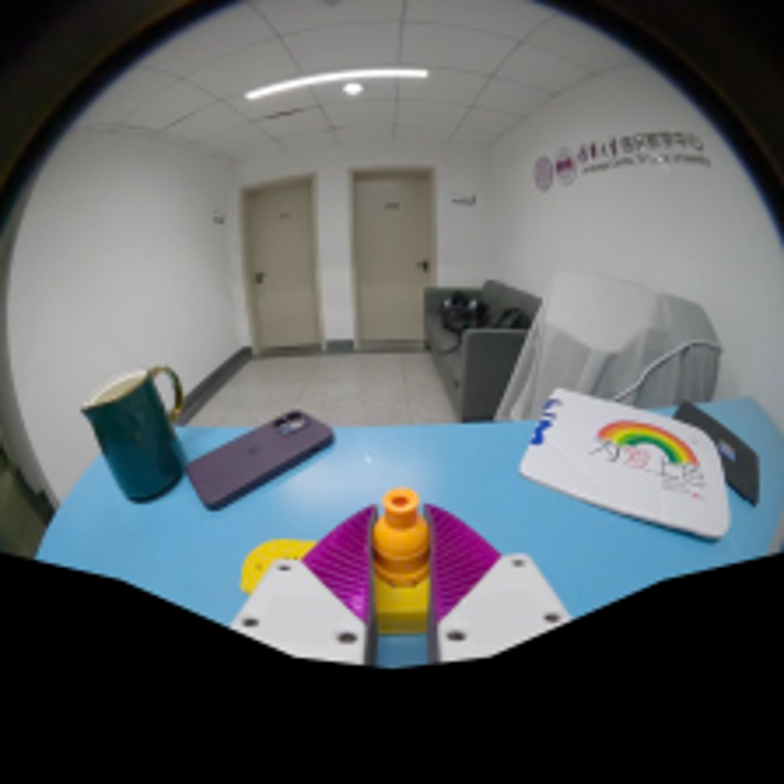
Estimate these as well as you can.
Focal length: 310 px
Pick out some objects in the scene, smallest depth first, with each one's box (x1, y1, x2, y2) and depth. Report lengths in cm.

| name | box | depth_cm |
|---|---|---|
| yellow plastic object | [374, 574, 430, 634] | 13.2 |
| yellow plastic object | [374, 486, 430, 588] | 13.5 |
| yellow plastic object | [242, 539, 315, 592] | 16.2 |
| purple smartphone | [186, 410, 332, 511] | 25.5 |
| white sheet covered object | [497, 273, 721, 420] | 63.9 |
| gray sofa | [424, 280, 542, 424] | 158.8 |
| black bag | [490, 308, 532, 329] | 194.4 |
| black bag | [441, 290, 486, 336] | 245.1 |
| beige door | [245, 178, 322, 350] | 286.5 |
| beige door | [354, 172, 434, 340] | 303.5 |

